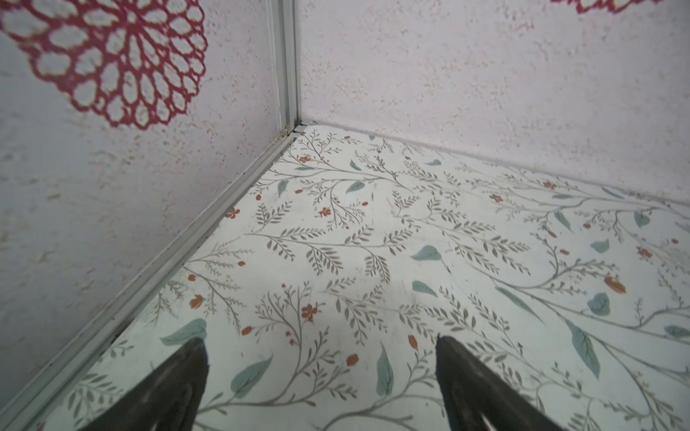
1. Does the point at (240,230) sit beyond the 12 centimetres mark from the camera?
Yep
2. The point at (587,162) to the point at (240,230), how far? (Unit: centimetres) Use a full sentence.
In the real scene, the point at (587,162) and the point at (240,230) are separated by 50.8 centimetres, point to point.
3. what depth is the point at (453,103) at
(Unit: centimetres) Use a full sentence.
The point at (453,103) lies at roughly 38.4 centimetres from the camera.
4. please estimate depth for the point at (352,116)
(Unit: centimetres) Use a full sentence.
From the viewpoint of this photo, the point at (352,116) is 45.7 centimetres away.
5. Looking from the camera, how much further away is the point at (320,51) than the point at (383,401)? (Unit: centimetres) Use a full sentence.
Behind the point at (383,401), at a greater camera distance, sits the point at (320,51), by 24.5 centimetres.
